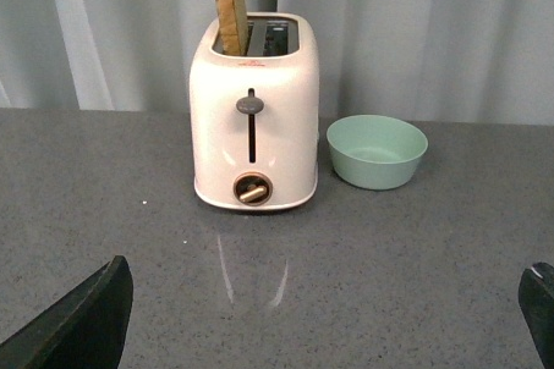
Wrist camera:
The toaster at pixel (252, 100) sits 43.3 cm from the camera.
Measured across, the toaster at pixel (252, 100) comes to 12.2 cm.
